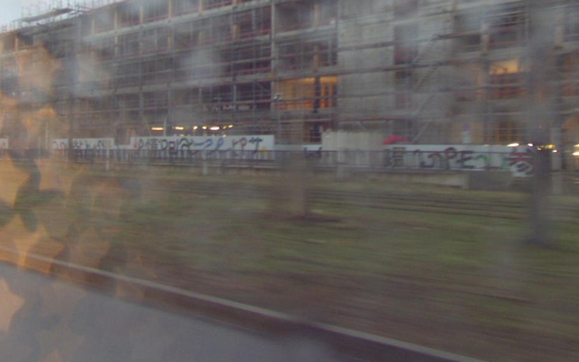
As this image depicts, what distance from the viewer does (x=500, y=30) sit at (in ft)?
147

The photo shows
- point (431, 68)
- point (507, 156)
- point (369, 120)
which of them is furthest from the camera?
point (369, 120)

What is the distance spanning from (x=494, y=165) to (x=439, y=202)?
2465cm

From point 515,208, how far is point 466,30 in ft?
104

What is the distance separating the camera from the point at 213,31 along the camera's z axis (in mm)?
73757

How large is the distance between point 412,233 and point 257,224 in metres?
2.81

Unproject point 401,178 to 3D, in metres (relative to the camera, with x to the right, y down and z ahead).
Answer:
(5.49, -0.16, 30.69)

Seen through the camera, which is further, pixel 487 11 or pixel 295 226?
pixel 487 11

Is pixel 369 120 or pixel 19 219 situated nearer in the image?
pixel 19 219

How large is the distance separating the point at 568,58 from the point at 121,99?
5349 cm

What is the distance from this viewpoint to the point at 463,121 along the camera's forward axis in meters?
48.2

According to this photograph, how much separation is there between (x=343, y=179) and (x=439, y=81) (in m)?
21.8

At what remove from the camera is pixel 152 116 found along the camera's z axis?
71622mm

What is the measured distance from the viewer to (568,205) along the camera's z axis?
57.4ft

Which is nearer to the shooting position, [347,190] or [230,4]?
[347,190]

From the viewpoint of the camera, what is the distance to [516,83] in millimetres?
43333

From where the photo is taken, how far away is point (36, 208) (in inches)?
554

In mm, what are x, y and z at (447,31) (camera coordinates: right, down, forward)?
(12486, -11489, 48546)

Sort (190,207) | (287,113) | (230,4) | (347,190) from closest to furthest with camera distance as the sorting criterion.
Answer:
1. (190,207)
2. (347,190)
3. (287,113)
4. (230,4)

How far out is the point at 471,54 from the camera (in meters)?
47.4

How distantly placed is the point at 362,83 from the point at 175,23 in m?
27.0

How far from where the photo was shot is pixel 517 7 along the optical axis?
44921 mm

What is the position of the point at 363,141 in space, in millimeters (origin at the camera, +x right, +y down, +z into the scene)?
(5581, -2945, 46858)
